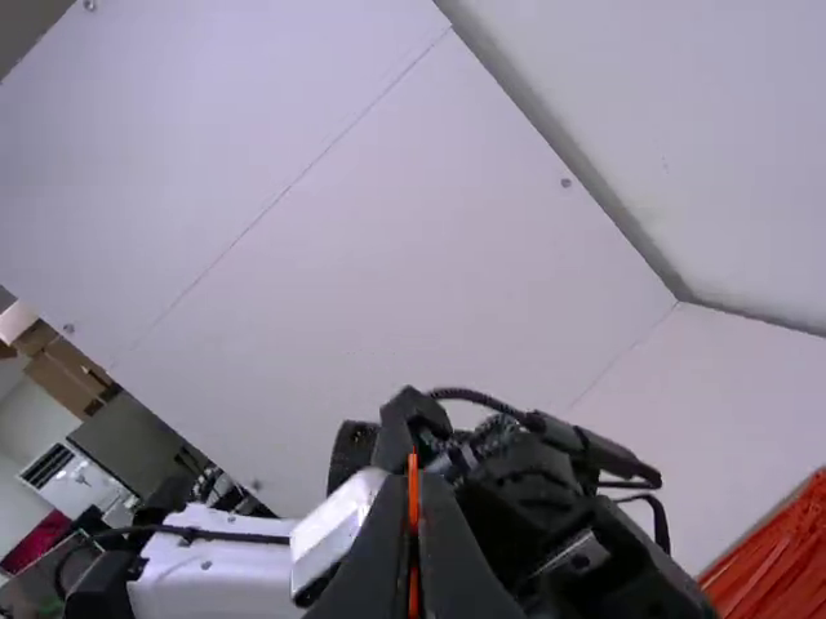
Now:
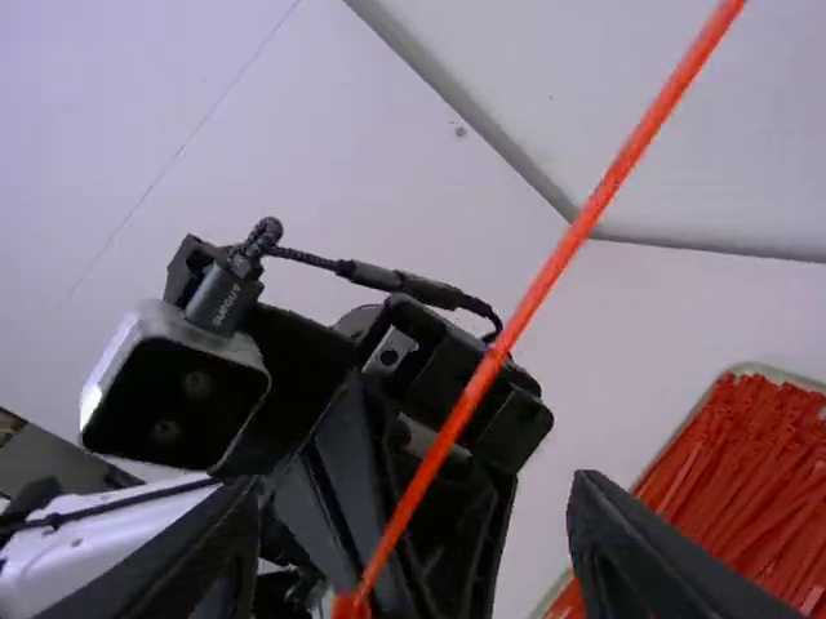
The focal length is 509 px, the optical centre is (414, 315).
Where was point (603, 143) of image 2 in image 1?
[713, 213]
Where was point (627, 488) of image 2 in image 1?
[700, 567]
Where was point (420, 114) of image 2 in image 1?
[528, 161]
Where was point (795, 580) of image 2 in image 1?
out of view
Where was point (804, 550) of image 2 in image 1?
out of view
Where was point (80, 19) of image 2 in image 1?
[238, 54]
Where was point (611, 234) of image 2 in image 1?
[704, 298]
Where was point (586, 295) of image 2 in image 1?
[673, 359]
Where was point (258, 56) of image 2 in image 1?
[385, 95]
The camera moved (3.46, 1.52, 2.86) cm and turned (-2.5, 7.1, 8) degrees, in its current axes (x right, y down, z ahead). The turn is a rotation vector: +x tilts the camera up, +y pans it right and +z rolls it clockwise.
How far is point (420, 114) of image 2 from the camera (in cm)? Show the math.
In image 1: (528, 161)
Lens distortion: small
With the camera's turn undone = (528, 161) rotated by (2.5, -7.1, -8) degrees = (441, 129)
Parallax in x = 441 − 420 = 21 px
Pixels from centre = 441 − 414 = 27 px
Depth = (focal length × move right − pixels from centre × move ahead) ÷ parallax = (509 × 3.46 − 27 × 2.86) ÷ 21 = (1761.14 − 77.22) ÷ 21 = 1683.92 ÷ 21 = 80.2 cm
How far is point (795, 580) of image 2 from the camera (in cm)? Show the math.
In image 1: out of view, so can't triangulate
Depth by eye ≈ 37.1 cm
